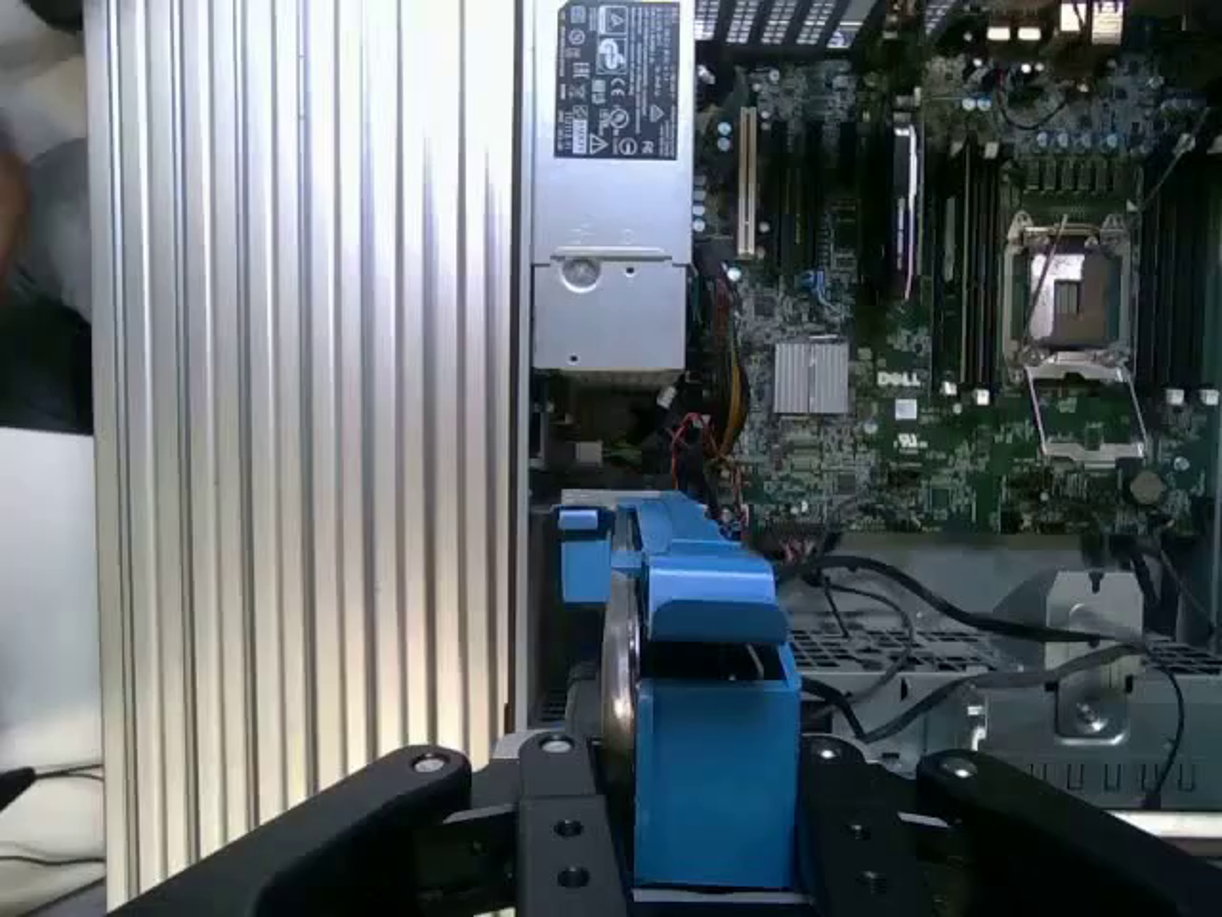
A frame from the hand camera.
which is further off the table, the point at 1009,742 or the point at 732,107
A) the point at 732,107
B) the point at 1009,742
B
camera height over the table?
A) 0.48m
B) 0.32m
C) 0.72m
A
